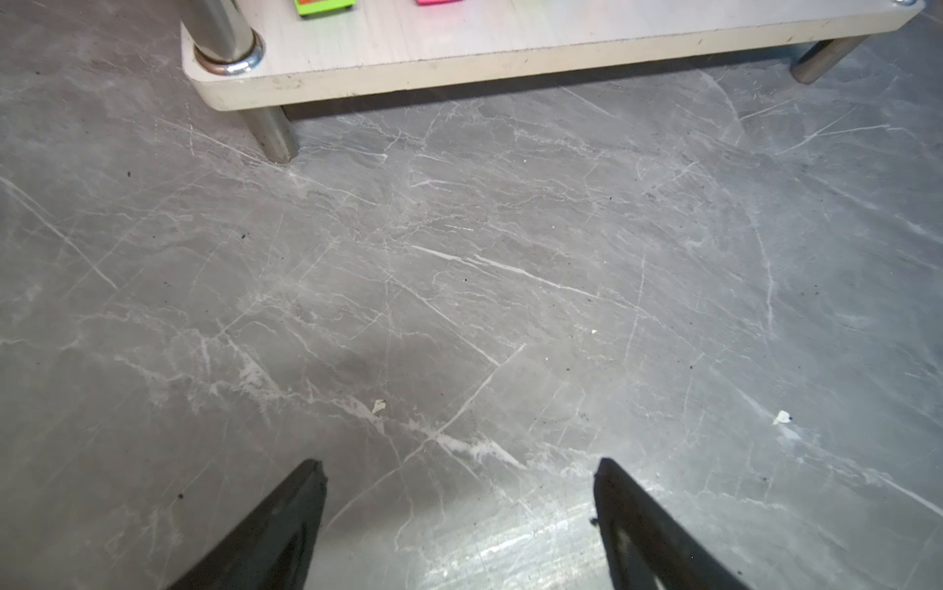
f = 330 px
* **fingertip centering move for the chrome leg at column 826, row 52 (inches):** 12.4 to the right; 5.1 up
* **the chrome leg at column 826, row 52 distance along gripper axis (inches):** 10.9
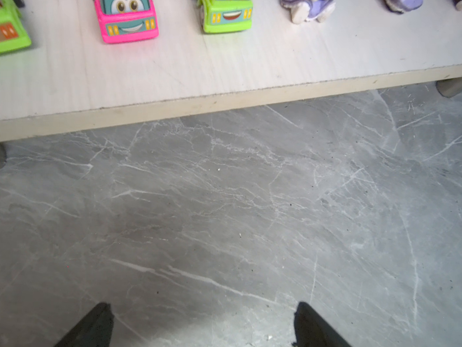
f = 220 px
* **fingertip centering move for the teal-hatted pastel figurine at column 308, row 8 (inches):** 2.7 to the right; 4.8 up
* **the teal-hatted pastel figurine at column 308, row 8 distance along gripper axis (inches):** 4.5
